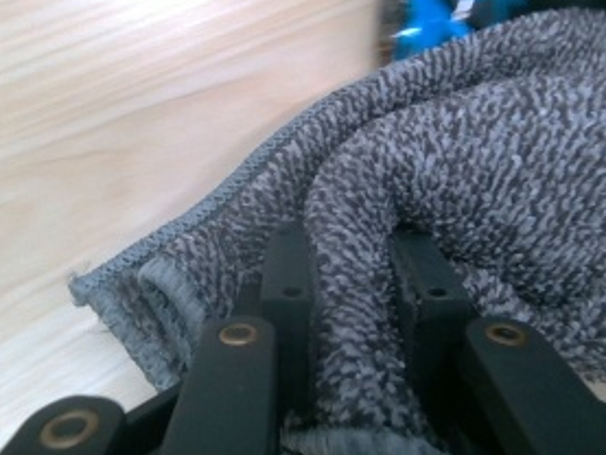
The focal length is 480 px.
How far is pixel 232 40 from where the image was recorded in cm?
15.6

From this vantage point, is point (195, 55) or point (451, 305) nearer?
point (451, 305)

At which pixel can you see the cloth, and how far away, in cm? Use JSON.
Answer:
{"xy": [537, 176], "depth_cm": 9.0}

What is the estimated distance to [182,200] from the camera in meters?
0.133

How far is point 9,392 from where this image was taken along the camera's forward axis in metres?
0.109

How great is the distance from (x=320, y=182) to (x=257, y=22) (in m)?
0.089

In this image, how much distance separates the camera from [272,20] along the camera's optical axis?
0.161 meters

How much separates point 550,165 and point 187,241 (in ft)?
0.239

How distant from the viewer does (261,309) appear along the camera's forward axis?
0.074 metres

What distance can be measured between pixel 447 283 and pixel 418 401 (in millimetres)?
20

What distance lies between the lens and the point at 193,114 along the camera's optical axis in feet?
0.470

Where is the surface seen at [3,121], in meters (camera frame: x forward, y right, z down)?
(0.135, -0.086, -0.031)

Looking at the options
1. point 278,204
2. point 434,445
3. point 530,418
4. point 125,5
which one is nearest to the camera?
point 530,418

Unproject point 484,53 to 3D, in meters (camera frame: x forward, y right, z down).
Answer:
(0.108, 0.041, -0.039)

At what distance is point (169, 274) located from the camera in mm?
94

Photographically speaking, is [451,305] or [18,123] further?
[18,123]

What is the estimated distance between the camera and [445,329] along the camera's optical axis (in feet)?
0.236

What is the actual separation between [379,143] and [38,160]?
97mm
